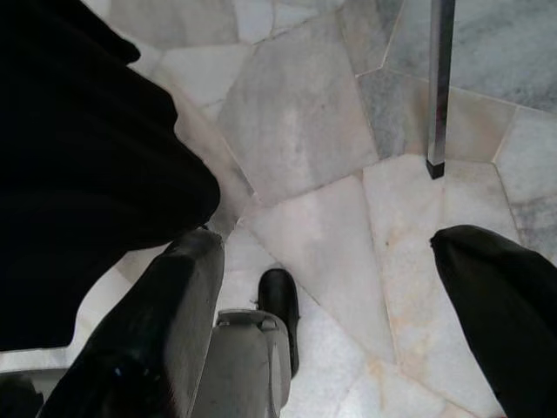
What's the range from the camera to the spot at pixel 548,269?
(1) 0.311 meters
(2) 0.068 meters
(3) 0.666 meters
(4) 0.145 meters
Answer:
2
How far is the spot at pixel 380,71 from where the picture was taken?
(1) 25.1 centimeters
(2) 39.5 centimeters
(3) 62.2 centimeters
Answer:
3
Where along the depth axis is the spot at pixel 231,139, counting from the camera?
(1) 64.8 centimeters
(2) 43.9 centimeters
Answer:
1
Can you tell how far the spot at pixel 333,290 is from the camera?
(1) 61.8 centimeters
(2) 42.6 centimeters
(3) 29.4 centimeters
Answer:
1
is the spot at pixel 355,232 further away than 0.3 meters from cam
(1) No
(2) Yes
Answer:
2
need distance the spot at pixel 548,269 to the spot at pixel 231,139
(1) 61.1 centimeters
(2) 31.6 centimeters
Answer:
1
